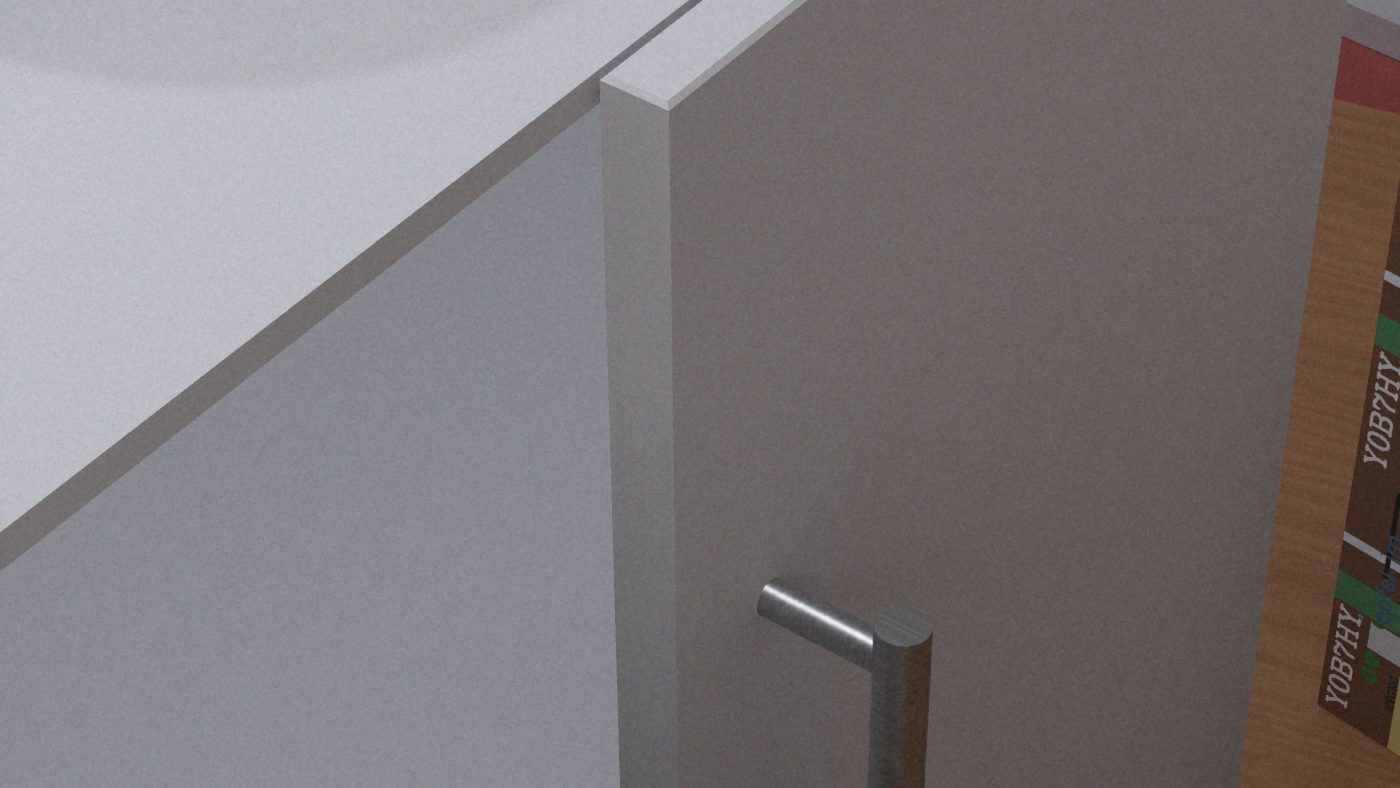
Prompt: How far from the camera would you say the surface at <473, 23> is in centimeters?
Response: 58.2

Prompt: Give me the range from the camera to the surface at <736, 98>. [centimeters]
Response: 58.2

Prompt: In three-dimensional space, how far apart are the surface at <473, 23> and the surface at <1122, 773> in centimeters?
Response: 36.3

Prompt: What's the distance to the surface at <782, 416> from the camera position in centimeters?
Response: 64.3

